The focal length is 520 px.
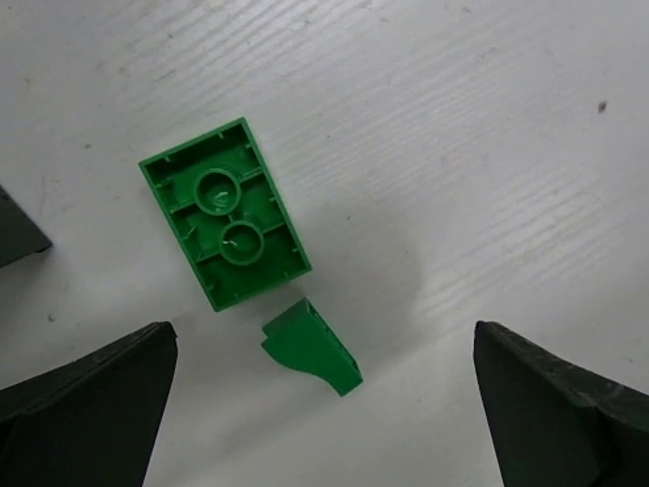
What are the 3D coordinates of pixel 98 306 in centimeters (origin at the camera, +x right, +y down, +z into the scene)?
(-7.5, 2.1, 17.1)

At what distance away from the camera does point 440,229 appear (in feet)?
0.580

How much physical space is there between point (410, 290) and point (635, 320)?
0.090 meters

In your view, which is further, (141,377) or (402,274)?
(402,274)

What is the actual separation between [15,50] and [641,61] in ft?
0.648

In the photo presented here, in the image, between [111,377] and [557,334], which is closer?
[111,377]

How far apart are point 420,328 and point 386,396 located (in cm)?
2.9

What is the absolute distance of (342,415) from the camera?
18.6 cm

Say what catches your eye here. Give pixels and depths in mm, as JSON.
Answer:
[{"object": "green brick", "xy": [225, 213], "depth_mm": 148}, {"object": "small green wedge", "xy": [311, 352], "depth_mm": 165}, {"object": "table", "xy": [548, 112], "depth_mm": 173}]

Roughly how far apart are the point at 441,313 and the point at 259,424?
7.7 centimetres

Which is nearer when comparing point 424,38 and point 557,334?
point 424,38

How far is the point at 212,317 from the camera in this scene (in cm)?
17.5

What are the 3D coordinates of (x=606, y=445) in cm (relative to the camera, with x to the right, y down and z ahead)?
(4.2, 3.0, 7.3)

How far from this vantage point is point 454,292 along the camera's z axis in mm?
182

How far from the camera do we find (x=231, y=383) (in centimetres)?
18.0

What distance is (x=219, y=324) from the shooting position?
17.6 cm

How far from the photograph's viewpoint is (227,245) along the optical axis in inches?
5.97

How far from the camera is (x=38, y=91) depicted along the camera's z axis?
0.158m
